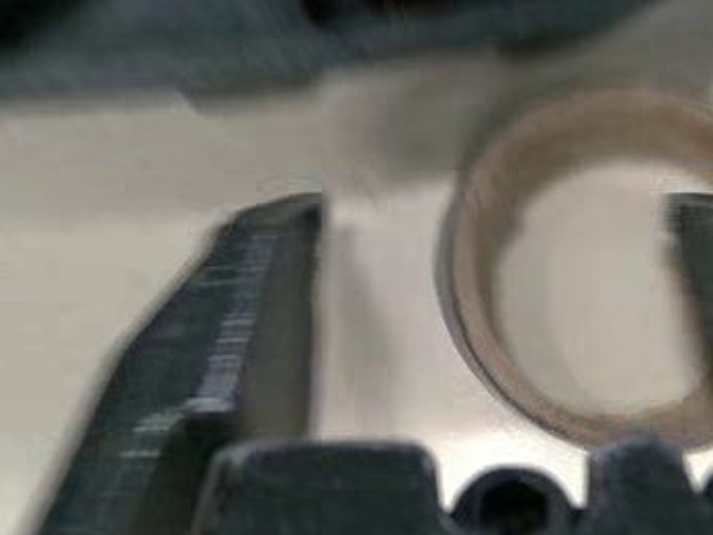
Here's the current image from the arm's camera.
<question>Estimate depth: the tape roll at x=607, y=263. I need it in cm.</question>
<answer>It's about 11.9 cm away.</answer>
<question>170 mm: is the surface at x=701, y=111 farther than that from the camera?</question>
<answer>No</answer>
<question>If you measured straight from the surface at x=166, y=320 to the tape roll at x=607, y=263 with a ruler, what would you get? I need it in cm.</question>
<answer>Around 7.0 cm, point to point.</answer>
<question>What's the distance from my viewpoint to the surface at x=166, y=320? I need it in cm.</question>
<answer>7.4 cm or so.</answer>
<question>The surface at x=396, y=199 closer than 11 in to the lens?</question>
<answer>Yes</answer>
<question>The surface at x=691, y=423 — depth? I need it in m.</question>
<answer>The camera is 0.119 m from the surface at x=691, y=423.</answer>
